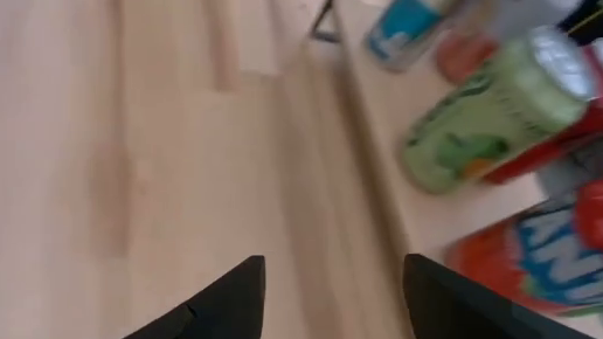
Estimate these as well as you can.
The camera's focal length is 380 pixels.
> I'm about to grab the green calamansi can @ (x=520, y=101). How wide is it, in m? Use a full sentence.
The physical width of the green calamansi can @ (x=520, y=101) comes out to 0.059 m.
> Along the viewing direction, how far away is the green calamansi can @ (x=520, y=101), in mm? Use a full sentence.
Measured from the camera, the green calamansi can @ (x=520, y=101) is 223 mm away.
